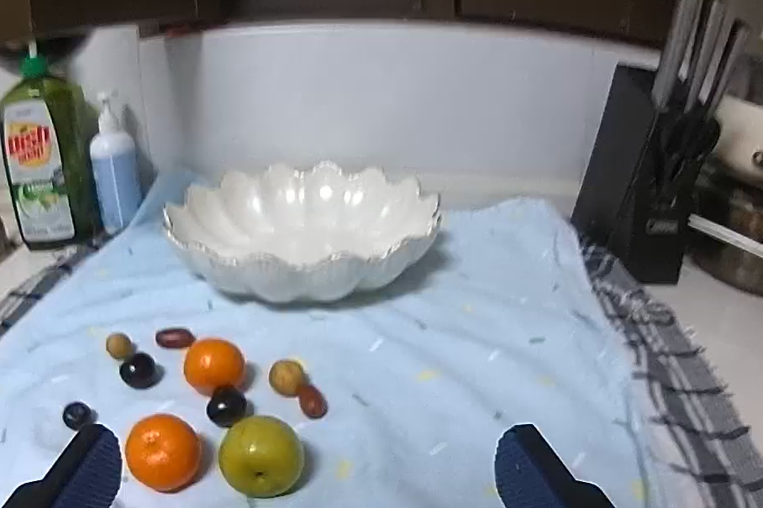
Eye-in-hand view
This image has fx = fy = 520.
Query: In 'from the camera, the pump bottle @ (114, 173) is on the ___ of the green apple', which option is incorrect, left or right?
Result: right
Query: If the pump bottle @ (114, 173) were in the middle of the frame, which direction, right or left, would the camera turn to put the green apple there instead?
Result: right
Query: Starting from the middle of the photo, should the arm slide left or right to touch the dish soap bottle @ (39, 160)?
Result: left
